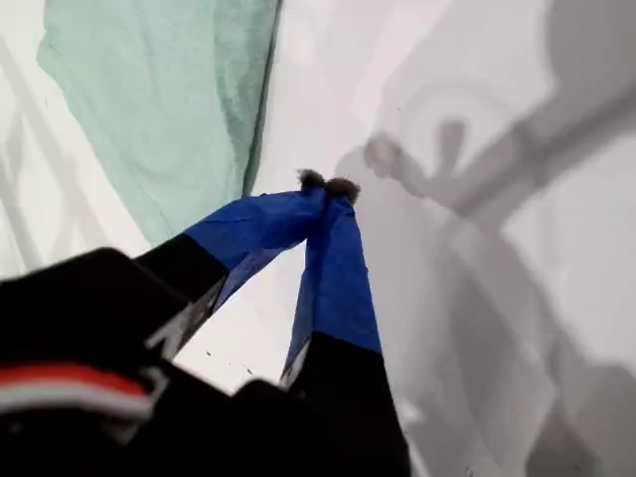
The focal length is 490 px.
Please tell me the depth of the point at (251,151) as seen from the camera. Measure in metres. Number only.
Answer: 0.227
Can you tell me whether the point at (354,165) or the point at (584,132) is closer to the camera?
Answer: point at (584,132)
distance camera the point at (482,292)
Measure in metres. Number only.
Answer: 0.169
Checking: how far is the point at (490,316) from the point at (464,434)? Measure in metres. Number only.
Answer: 0.055
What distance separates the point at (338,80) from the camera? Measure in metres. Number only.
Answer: 0.183
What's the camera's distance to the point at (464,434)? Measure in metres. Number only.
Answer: 0.193
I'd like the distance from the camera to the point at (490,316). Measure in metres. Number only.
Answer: 0.171
